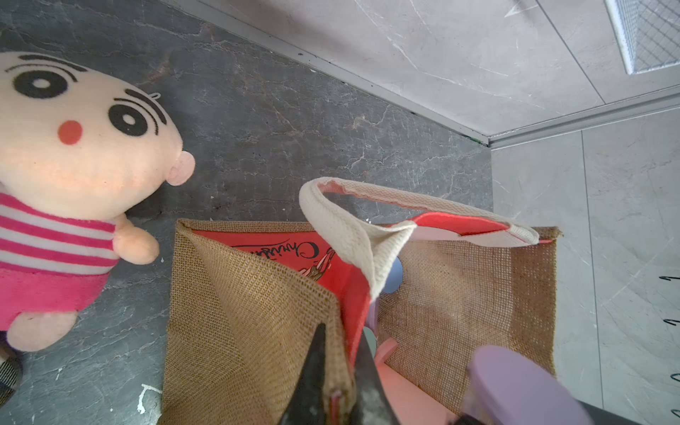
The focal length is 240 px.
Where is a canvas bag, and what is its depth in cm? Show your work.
Pixel: (475, 295)
Edges: (170, 301), (553, 298)
Apparent span = √((553 - 170)² + (301 - 298)²) = 383 px
Physical span ≈ 34.7 cm
Distance = focal length · physical span / apparent span = 240 · 34.7 / 383 = 21.7 cm
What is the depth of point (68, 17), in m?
0.212
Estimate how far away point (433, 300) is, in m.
0.266
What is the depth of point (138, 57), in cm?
23.8
